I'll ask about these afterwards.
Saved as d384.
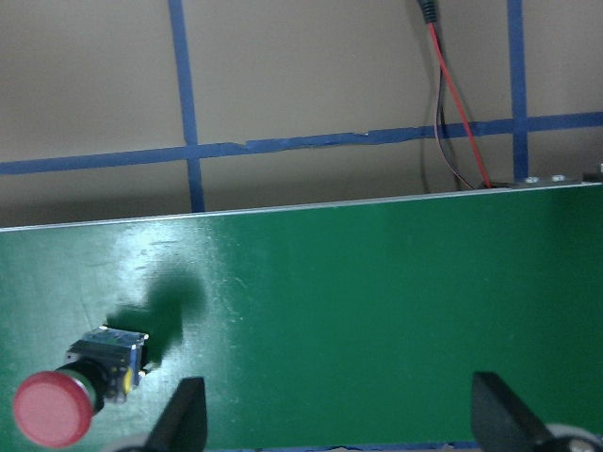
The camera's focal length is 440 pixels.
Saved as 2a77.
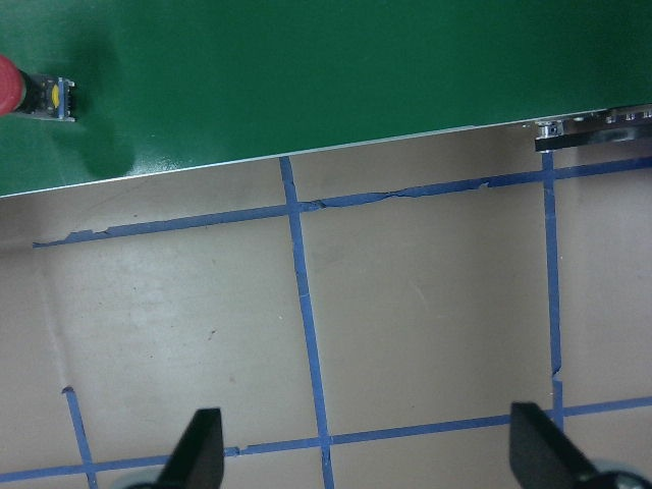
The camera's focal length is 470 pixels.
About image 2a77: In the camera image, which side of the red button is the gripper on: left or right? Right
